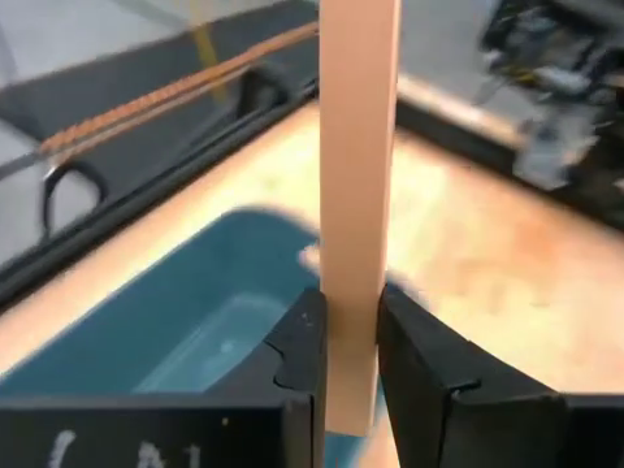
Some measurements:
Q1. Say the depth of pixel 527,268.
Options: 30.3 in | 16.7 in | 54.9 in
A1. 16.7 in

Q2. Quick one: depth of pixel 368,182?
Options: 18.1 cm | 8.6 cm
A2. 8.6 cm

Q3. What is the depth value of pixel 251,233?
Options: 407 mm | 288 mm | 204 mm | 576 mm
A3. 288 mm

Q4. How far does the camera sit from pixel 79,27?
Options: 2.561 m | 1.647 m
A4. 2.561 m

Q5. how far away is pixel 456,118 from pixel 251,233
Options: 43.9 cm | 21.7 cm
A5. 43.9 cm

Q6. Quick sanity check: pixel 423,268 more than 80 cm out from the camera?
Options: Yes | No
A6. No

